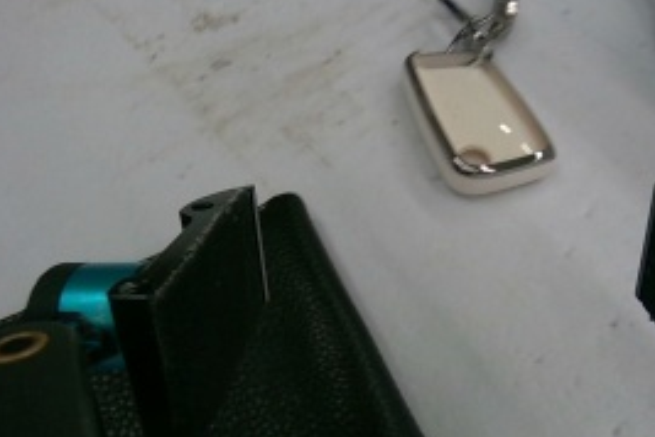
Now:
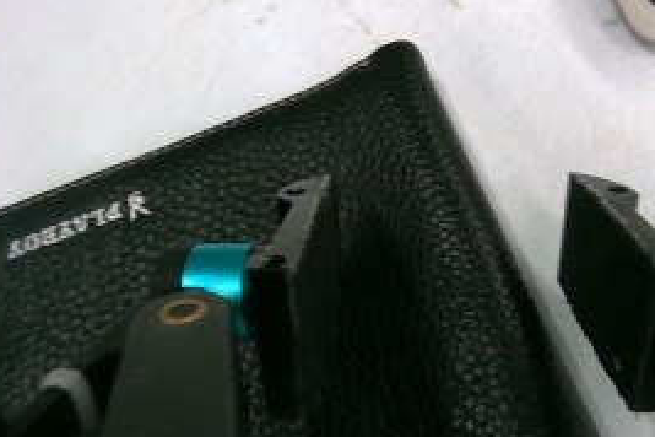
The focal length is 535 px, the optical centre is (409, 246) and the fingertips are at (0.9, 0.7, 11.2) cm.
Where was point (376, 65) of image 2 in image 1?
[271, 209]
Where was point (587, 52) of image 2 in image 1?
[419, 199]
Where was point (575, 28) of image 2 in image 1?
[411, 182]
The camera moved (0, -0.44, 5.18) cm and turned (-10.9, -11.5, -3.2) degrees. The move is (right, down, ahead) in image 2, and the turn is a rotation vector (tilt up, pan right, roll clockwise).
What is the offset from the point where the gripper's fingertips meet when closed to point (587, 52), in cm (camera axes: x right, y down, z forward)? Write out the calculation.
Same point in image 1: (419, 199)
Lens distortion: small
Corrected for the turn = (419, 199) rotated by (10.9, 11.5, 3.2) degrees = (537, 94)
Parallax in x = 537 − 587 = -50 px
Pixels from centre = 537 − 409 = 128 px
Depth = (focal length × move right − pixels from centre × move ahead) / parallax = (535 × 0 − 128 × 5.18) / (-50) = (0 − 663.04) / (-50) = -663.04 / (-50) = 13.3 cm
Right of the camera = (x − centre x) × depth / focal length = (587 − 409) × 13.3 / 535 = 4.4 cm
Down from the camera = (y − centre y) × depth / focal length = (52 − 246) × 13.3 / 535 = -4.8 cm
Offset = (right, down, depth) − fingertips = (4.4, -4.8, 13.3) − (0.9, 0.7, 11.2) = (3.5, -5.5, 2.1) cm
Between the fingers? no
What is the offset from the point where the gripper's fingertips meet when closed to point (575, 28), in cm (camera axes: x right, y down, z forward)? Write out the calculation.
Same point in image 1: (411, 182)
Lens distortion: small
Corrected for the turn = (411, 182) rotated by (10.9, 11.5, 3.2) degrees = (530, 75)
Parallax in y = 75 − 28 = 47 px
Pixels from centre = 75 − 246 = -171 px
Depth = (focal length × move down − pixels from centre × move ahead) / parallax = (535 × (-0.44) − (-171) × 5.18) / 47 = (-235.4 − (-885.78)) / 47 = 650.38 / 47 = 13.8 cm
Right of the camera = (x − centre x) × depth / focal length = (575 − 409) × 13.8 / 535 = 4.3 cm
Down from the camera = (y − centre y) × depth / focal length = (28 − 246) × 13.8 / 535 = -5.6 cm
Offset = (right, down, depth) − fingertips = (4.3, -5.6, 13.8) − (0.9, 0.7, 11.2) = (3.4, -6.3, 2.6) cm
Between the fingers? no
